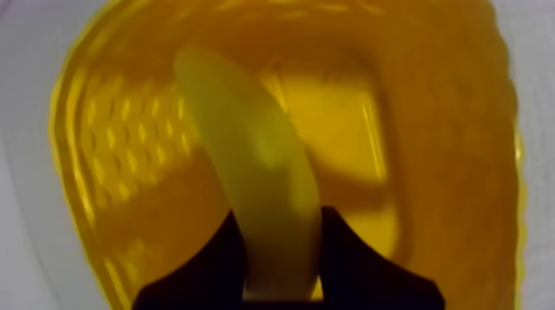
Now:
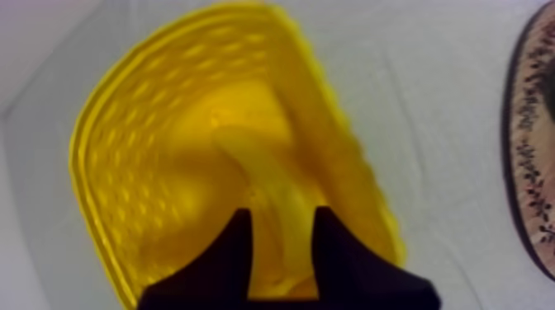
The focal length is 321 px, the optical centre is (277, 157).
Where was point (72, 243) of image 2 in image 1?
[53, 179]
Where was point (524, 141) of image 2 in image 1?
out of view
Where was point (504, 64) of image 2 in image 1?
out of view
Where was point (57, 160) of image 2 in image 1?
[47, 74]
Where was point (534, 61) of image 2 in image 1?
out of view
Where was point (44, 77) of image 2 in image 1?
out of view
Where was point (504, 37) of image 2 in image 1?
out of view
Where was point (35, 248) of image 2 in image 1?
[12, 173]
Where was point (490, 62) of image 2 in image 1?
out of view
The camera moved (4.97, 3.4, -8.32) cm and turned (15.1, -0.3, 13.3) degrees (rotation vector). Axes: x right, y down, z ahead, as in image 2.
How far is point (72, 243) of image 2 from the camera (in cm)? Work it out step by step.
Same point in image 1: (53, 179)
Lens distortion: too large to triangulate
Depth by eye ≈ 33.0 cm
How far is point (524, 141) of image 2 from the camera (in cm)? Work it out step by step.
Same point in image 1: out of view, so can't triangulate
Depth by eye ≈ 22.4 cm
